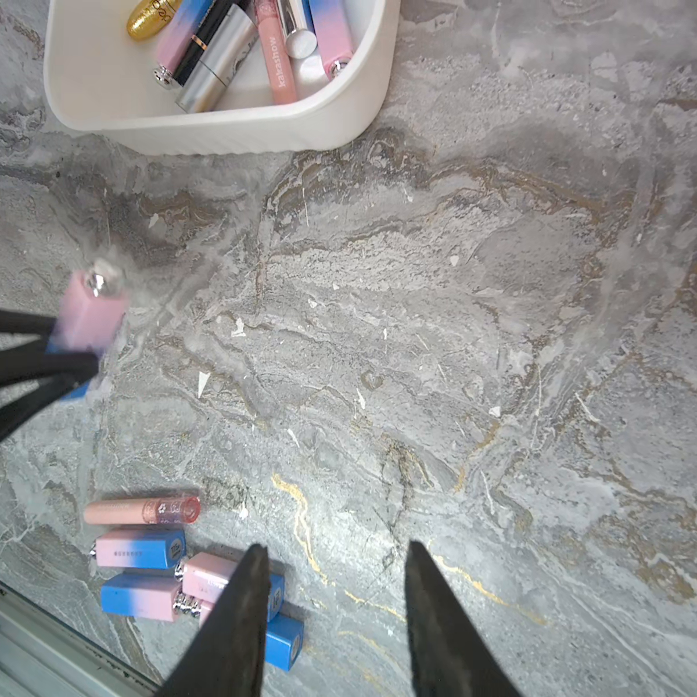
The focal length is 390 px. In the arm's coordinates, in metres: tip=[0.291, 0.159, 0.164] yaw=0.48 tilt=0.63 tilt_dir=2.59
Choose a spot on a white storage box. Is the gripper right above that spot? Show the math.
White storage box: pixel (107, 97)
Going straight down, the gripper lands at: (429, 451)
Error right in the picture ≈ -0.236 m
Error up in the picture ≈ 0.239 m
Picture right, in the arm's axes = (cos(yaw), sin(yaw)) = (cos(0.48), sin(0.48)) = (0.887, 0.462)
Picture up, in the arm's axes = (-sin(yaw), cos(yaw)) = (-0.462, 0.887)
Move = error right × picture right + error up × picture up = -0.236 × (0.887, 0.462) + 0.239 × (-0.462, 0.887) = (-0.320, 0.103) m
New position = tip + move = (0.291, 0.159) + (-0.320, 0.103) = (-0.029, 0.262) m
Distance to move = √((-0.320)² + 0.103²) = 0.336 m
Lined up (within 0.02 m)? 0.336 ≥ 0.02, so no
